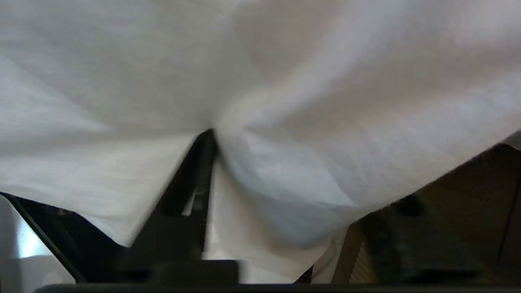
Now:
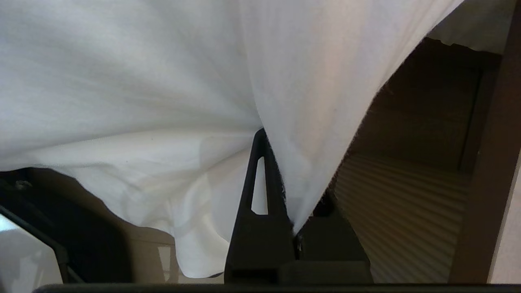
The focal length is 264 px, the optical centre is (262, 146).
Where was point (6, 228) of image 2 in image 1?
[40, 252]
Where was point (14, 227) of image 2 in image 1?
[49, 255]
